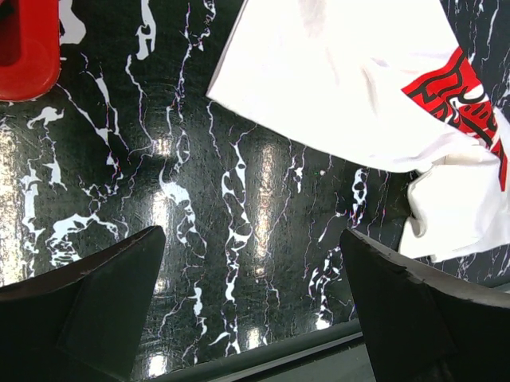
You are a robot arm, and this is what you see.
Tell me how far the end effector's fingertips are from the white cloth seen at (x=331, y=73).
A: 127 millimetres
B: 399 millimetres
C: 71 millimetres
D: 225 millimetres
D
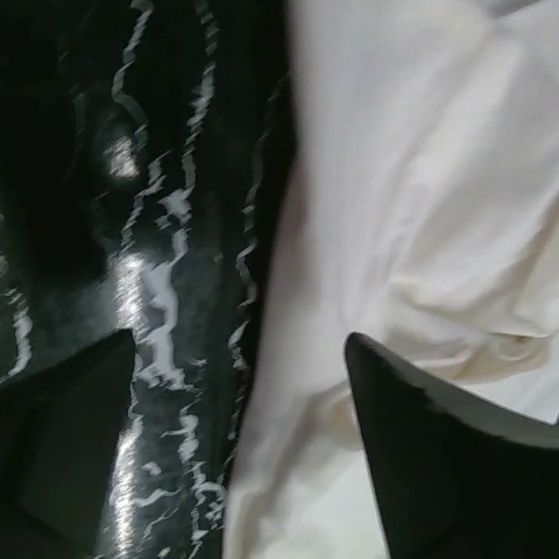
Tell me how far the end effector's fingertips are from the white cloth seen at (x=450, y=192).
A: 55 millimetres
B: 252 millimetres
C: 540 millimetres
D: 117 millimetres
D
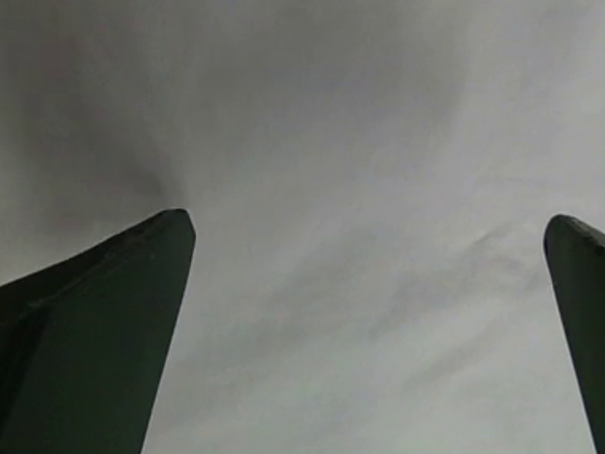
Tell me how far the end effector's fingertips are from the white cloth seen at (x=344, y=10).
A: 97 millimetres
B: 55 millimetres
B
